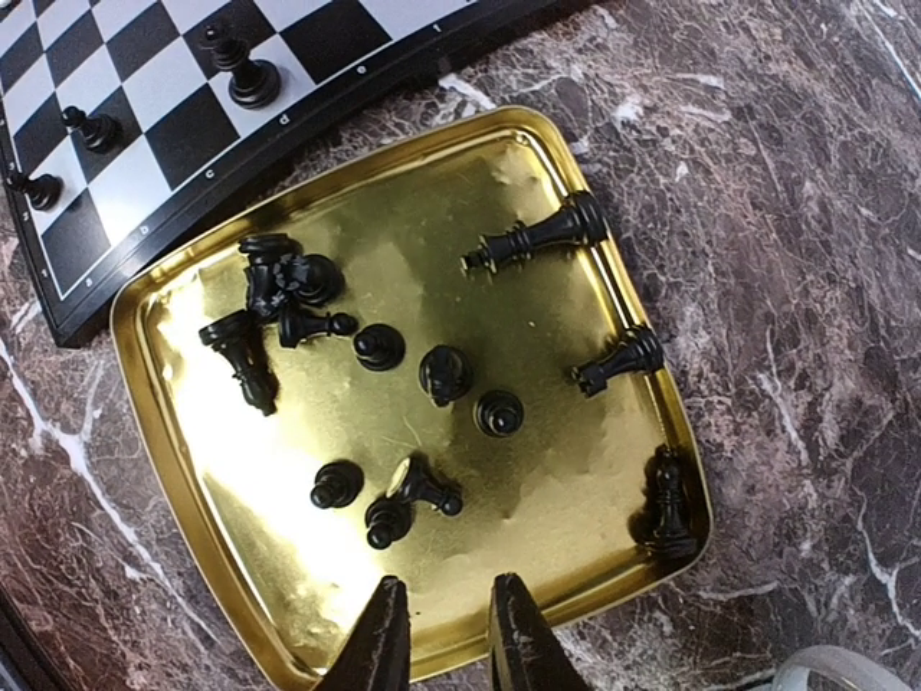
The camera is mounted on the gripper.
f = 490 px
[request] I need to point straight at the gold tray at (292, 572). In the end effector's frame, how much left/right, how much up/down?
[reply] The sideways and vertical offset from the gripper's axis to the gold tray at (292, 572) is 58 mm to the left and 58 mm down.
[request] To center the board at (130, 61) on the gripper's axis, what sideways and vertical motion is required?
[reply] 132 mm to the left and 129 mm up, roughly.
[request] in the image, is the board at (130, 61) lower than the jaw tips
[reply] No.
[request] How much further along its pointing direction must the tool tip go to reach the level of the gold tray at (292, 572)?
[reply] Still 49 mm.
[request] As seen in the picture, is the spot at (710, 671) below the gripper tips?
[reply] Yes.
